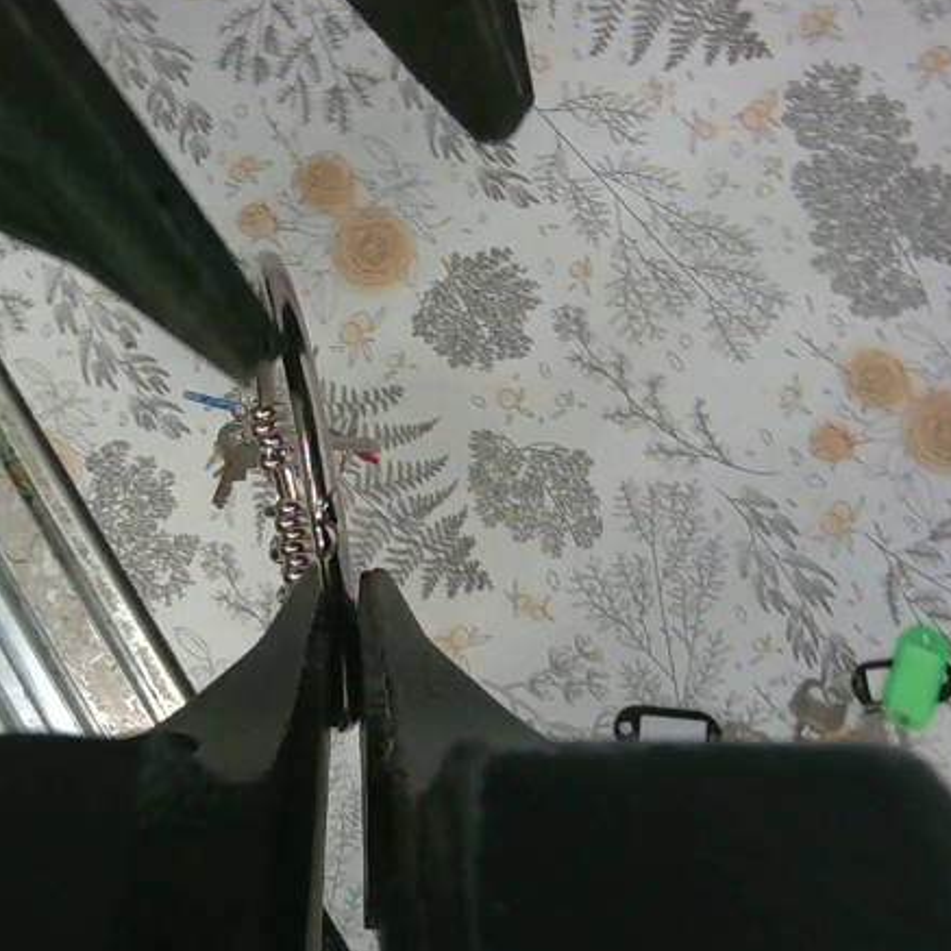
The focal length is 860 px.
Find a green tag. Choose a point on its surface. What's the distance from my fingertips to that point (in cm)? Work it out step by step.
Where the fingertips would meet: at (349, 579), depth ~ 14.9 cm
Green tag: at (915, 686), depth ~ 38.7 cm
Forward = object depth - fingertip depth = 38.7 - 14.9 = 23.8 cm
Right of the fingertips ~ 25.8 cm
Down from the fingertips ~ 7.9 cm
Straight-line distance = sqrt(forward**2 + right**2 + down**2) = sqrt(23.8**2 + 25.8**2 + 7.9**2) = 36.0 cm
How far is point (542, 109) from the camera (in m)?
0.419
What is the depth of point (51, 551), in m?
0.401
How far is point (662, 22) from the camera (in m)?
0.423
